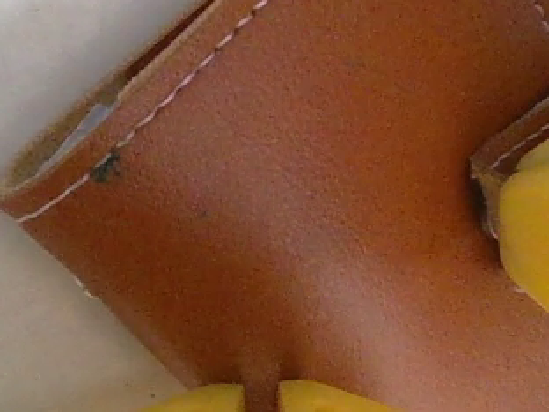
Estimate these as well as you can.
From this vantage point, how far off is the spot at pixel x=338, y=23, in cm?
8 centimeters

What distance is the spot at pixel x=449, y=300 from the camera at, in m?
0.10 meters

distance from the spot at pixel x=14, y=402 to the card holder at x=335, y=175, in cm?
5 centimeters

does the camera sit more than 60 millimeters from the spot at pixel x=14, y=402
yes

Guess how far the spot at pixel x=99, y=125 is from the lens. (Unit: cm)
7 centimeters

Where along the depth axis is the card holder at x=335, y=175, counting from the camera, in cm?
9 centimeters

